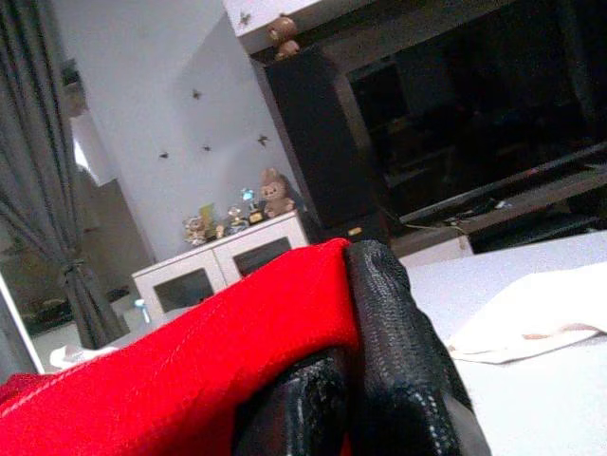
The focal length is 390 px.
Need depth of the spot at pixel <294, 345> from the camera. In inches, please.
2.3
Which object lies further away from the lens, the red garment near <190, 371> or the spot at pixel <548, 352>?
spot at pixel <548, 352>
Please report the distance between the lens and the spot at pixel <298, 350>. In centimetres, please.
5.8
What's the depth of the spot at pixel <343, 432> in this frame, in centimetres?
5.5
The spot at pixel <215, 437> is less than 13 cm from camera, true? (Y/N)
Y.
